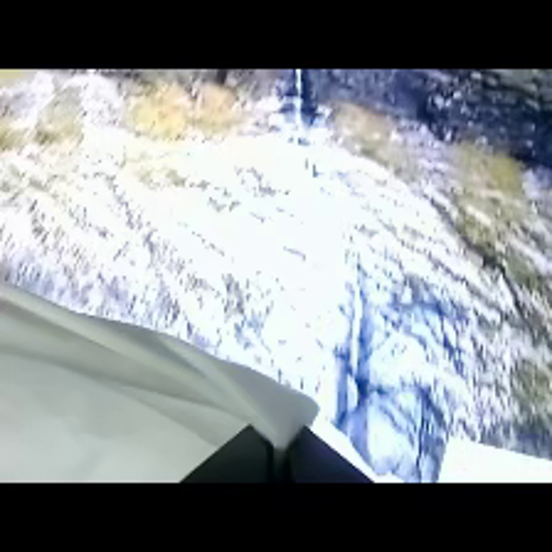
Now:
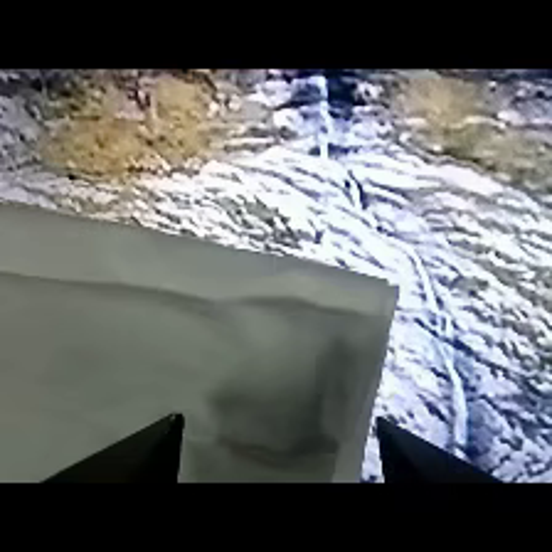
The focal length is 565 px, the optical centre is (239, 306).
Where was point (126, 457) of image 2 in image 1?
on the gripper
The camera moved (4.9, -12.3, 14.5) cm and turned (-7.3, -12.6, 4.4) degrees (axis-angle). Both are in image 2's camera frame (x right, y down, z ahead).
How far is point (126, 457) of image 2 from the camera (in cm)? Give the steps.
In image 1: it moves with the camera, so can't triangulate
Depth by eye: about 15.1 cm
